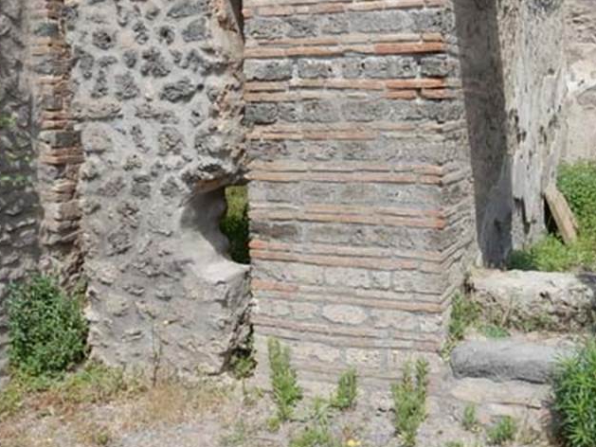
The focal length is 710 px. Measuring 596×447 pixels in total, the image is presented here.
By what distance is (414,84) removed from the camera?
3.97 meters

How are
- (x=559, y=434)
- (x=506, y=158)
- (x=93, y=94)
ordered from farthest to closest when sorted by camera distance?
1. (x=506, y=158)
2. (x=93, y=94)
3. (x=559, y=434)

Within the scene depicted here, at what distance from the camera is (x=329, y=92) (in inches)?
166

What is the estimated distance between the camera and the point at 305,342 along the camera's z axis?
4598mm

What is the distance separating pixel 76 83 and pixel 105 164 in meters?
0.61

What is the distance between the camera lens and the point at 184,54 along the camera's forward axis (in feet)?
15.2

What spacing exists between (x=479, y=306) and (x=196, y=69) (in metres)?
2.36

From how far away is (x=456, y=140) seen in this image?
423 cm

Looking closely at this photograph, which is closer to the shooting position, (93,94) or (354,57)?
(354,57)

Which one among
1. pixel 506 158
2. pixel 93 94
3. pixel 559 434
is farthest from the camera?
pixel 506 158

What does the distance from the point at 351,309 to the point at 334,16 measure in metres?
1.77

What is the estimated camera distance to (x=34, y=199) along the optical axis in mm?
5330

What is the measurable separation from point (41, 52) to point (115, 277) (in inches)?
66.8

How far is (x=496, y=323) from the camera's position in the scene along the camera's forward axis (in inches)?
175

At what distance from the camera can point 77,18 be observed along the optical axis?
5002 millimetres

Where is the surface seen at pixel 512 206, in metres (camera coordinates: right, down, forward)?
(2.01, -0.15, 6.52)

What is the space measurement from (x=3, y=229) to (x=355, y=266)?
8.32 ft

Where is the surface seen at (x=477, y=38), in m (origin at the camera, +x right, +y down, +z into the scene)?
(1.26, -1.30, 4.85)

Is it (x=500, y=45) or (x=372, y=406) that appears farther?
(x=500, y=45)

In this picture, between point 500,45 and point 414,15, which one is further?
point 500,45

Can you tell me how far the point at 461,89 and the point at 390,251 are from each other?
1115mm

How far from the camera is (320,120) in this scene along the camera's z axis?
4277 millimetres

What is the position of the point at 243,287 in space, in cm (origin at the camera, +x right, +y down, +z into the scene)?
(-36, 43, 498)
